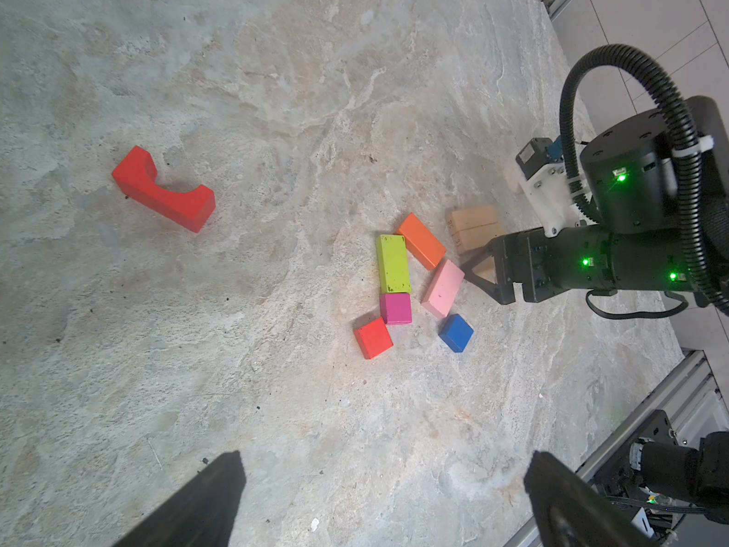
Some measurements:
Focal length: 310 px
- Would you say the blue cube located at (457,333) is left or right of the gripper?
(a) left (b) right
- (b)
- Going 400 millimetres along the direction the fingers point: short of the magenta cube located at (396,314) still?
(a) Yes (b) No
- (b)
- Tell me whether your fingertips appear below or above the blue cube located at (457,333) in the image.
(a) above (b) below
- (b)
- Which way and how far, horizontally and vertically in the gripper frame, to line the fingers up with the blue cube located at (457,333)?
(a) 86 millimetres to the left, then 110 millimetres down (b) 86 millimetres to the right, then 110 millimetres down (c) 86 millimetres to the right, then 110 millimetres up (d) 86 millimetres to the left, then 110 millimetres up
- (b)
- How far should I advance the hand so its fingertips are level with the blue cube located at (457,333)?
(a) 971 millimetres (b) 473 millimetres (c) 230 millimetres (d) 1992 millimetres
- (c)
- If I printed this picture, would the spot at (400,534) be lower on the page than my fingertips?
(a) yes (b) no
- (a)
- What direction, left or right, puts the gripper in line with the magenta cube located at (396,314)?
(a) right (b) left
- (a)
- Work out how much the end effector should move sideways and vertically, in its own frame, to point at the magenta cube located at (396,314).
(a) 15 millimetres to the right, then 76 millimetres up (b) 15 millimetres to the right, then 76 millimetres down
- (b)
